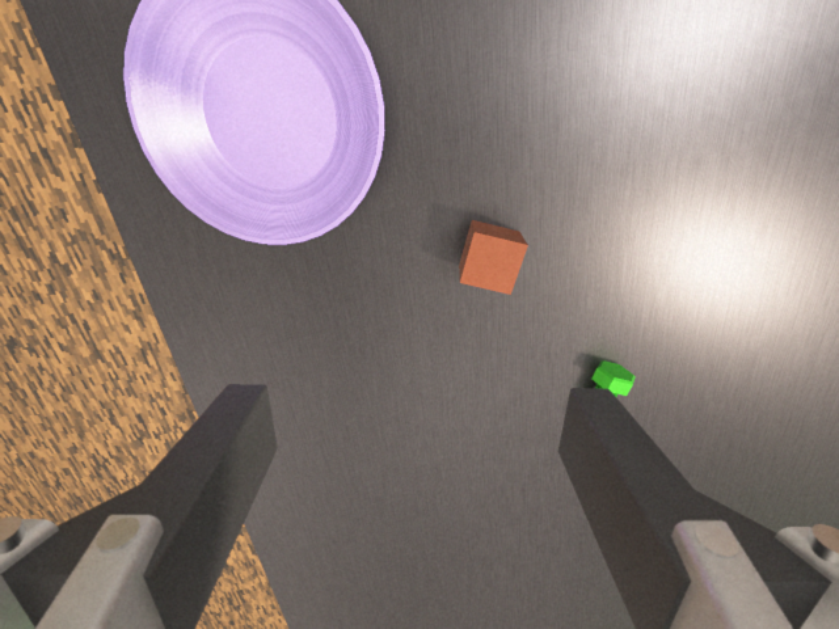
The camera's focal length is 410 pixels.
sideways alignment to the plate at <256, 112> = left 98 millimeters
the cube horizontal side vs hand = right
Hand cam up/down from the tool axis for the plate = up
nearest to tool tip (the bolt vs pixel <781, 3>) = the bolt
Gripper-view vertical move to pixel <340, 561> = down
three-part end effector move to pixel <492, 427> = right 61 millimeters, down 168 millimeters, forward 198 millimeters
